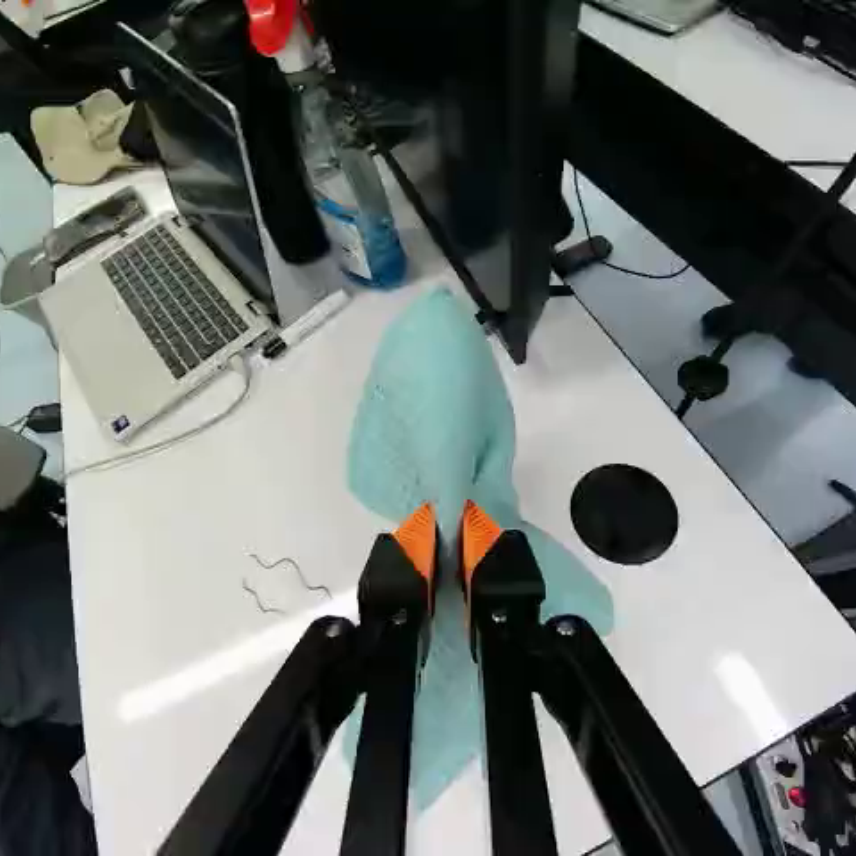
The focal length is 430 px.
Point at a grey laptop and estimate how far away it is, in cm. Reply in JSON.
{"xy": [152, 316], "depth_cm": 52.6}
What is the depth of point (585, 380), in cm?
42.7
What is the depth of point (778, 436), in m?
1.151
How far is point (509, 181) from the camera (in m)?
0.255
